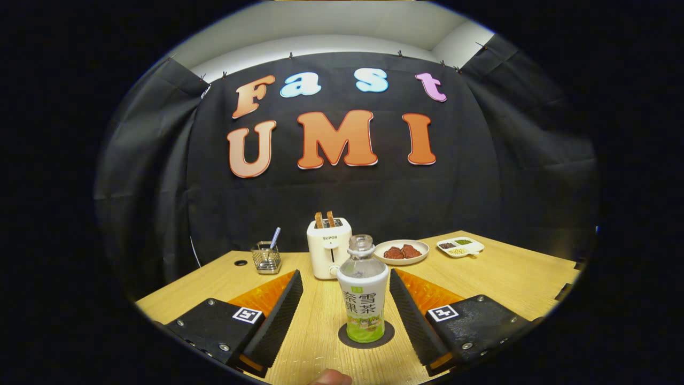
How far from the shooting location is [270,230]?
722 millimetres

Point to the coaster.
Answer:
(366, 345)

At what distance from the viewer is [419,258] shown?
18.26 inches

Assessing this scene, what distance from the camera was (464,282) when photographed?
30.2 centimetres

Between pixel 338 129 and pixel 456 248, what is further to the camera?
pixel 338 129

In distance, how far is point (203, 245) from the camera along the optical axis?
661mm

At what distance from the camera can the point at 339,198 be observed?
719mm

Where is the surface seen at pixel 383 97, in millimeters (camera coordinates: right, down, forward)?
(190, -598, 737)

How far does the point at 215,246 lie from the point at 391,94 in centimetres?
129.6

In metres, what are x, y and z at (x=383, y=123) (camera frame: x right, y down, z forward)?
(0.169, -0.403, 0.729)

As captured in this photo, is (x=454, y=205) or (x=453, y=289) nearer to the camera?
(x=453, y=289)

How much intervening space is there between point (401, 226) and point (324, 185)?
1.292 feet

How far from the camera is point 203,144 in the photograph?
68.6cm

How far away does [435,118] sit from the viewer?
2.498 feet

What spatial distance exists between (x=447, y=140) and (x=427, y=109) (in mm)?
222

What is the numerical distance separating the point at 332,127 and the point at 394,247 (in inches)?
24.24

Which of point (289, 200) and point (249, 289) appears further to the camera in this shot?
point (289, 200)

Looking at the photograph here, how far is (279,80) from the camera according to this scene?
2.410ft
